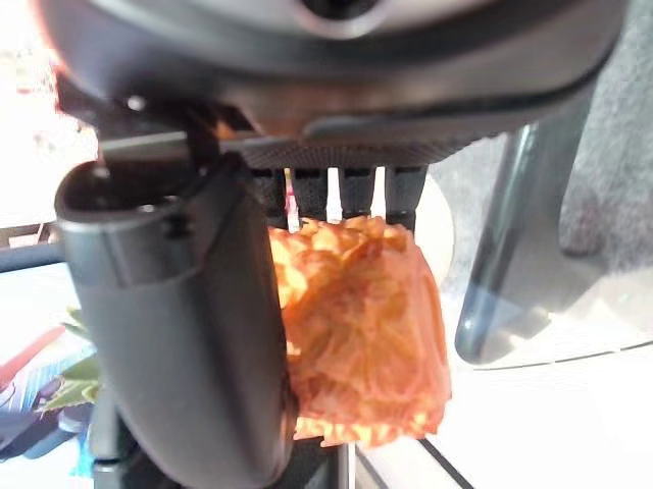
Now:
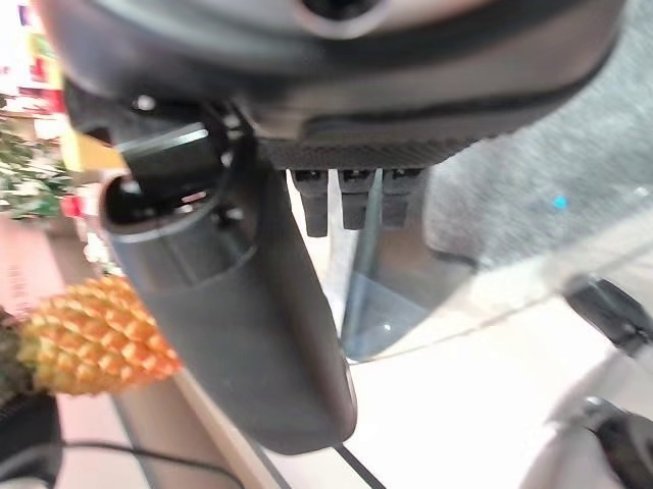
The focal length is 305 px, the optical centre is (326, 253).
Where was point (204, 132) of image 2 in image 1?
moved
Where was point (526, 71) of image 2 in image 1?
on the gripper
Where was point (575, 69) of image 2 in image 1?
on the gripper
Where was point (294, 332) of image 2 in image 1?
on the gripper
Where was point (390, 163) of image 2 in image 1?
on the gripper
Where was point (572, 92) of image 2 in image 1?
on the gripper
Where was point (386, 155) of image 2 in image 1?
on the gripper
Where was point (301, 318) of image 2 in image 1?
on the gripper
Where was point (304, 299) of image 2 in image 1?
on the gripper
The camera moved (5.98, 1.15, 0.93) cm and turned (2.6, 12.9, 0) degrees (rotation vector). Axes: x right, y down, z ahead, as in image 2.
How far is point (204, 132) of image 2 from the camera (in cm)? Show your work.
Same point in image 1: it moved, so can't triangulate
Estimated depth ≈ 4.8 cm
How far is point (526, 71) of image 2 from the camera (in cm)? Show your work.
Same point in image 1: it moves with the camera, so can't triangulate
Estimated depth ≈ 4.3 cm
